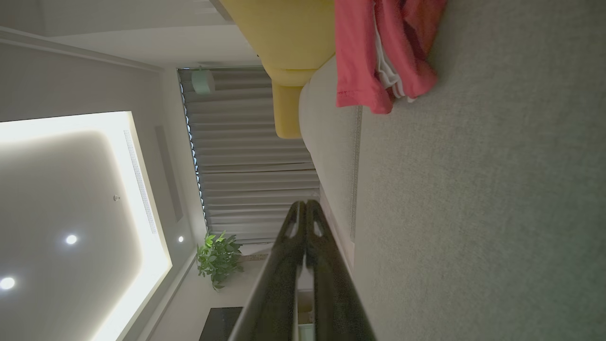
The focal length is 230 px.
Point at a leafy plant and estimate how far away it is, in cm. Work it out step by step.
Location: (218, 255)
Edges: (198, 264), (238, 257)
Size in pixels = sqrt((238 - 198)**2 + (264 - 257)**2) = 41 px
Real size ~ 58.1 cm
Depth = focal length * real size / size in pixels = 230 * 58.1 / 41 = 325.9 cm
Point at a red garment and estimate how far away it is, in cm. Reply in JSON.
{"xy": [407, 22], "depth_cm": 15.1}
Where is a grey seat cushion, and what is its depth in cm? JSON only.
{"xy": [329, 122], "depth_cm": 68.4}
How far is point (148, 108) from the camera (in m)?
3.050
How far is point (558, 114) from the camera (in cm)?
9.3
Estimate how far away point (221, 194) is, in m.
3.950
